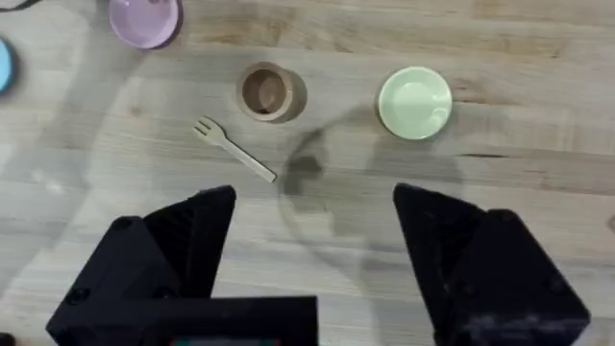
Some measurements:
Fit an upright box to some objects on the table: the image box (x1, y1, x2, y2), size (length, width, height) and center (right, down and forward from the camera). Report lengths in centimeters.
- brown cup: [236, 62, 307, 123], [6.7, 5.6, 6.0], [-3.6, -8.2, 37.7] cm

